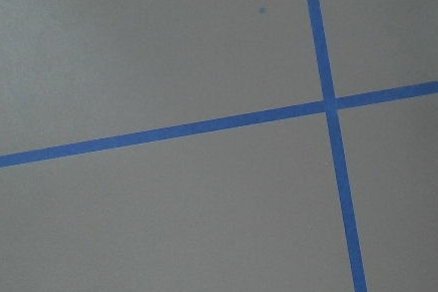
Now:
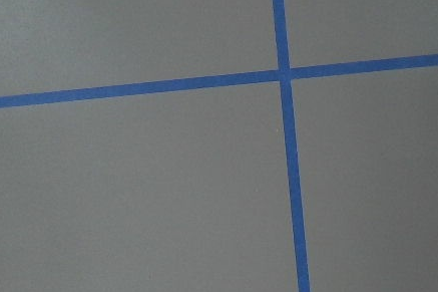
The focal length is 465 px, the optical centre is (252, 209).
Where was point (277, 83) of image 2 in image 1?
[323, 114]
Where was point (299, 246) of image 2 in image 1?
[358, 282]
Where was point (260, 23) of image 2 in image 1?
[301, 54]
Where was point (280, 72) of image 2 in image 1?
[325, 103]
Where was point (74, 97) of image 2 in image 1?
[116, 144]
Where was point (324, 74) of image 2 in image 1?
[371, 102]
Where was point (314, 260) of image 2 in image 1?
out of view
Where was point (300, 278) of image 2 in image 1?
out of view
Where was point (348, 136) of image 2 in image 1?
[402, 164]
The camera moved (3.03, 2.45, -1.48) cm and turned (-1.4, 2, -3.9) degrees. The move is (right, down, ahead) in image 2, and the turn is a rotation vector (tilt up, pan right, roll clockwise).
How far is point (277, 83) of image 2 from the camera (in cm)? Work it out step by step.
In image 1: (323, 114)
Lens distortion: small
Corrected for the turn = (323, 114) rotated by (1.4, -2, 3.9) degrees = (313, 107)
Parallax in x = 313 - 277 = 36 px
Pixels from centre = 313 - 252 = 61 px
Depth = (focal length * move right - pixels from centre * move ahead) / parallax = (465 * 3.03 - 61 * (-1.48)) / 36 = (1408.95 - (-90.28)) / 36 = 1499.23 / 36 = 41.6 cm
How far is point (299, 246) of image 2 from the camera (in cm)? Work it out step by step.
In image 1: (358, 282)
Lens distortion: small
Corrected for the turn = (358, 282) rotated by (1.4, -2, 3.9) degrees = (336, 276)
Parallax in x = 336 - 299 = 37 px
Pixels from centre = 336 - 252 = 84 px
Depth = (focal length * move right - pixels from centre * move ahead) / parallax = (465 * 3.03 - 84 * (-1.48)) / 37 = (1408.95 - (-124.32)) / 37 = 1533.27 / 37 = 41.4 cm
